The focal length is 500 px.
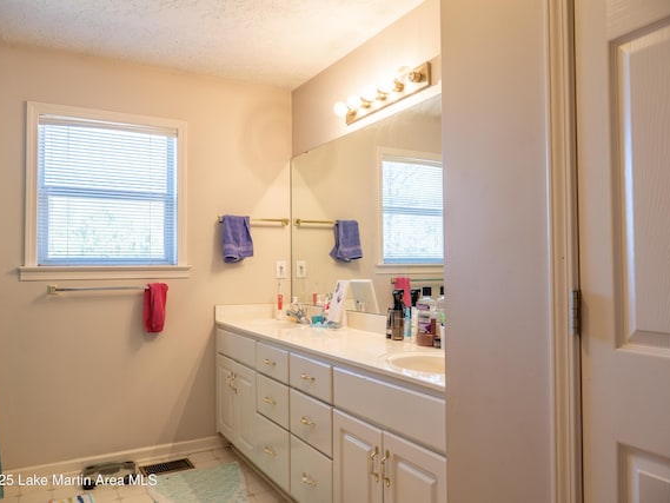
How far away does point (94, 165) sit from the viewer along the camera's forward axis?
299cm

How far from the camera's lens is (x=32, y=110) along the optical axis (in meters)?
2.80

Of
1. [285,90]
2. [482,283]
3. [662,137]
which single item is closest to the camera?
[662,137]

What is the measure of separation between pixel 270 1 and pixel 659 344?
217 centimetres

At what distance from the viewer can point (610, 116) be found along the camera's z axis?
3.10 ft

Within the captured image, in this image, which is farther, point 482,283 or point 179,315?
point 179,315

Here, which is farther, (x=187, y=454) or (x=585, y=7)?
(x=187, y=454)

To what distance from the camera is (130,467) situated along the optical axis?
289 centimetres

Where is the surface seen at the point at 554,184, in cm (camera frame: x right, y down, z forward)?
(46, -14, 102)

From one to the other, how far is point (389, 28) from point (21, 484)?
122 inches

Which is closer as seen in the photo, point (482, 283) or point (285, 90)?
point (482, 283)

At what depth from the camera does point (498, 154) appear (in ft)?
3.81

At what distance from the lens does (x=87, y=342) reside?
2916mm

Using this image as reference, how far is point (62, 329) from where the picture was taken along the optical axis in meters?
2.86

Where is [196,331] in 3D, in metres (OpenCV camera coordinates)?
(-0.88, 0.51, 3.19)

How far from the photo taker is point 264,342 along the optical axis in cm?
257

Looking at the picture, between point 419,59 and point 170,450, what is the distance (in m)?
2.67

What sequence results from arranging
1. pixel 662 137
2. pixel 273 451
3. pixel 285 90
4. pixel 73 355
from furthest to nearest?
pixel 285 90 → pixel 73 355 → pixel 273 451 → pixel 662 137

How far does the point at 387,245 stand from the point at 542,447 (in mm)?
1624

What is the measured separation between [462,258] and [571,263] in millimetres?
308

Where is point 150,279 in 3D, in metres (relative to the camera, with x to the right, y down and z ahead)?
(-1.13, 0.17, 3.06)

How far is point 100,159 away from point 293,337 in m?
1.64

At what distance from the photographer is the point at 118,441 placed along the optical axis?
2.97 metres
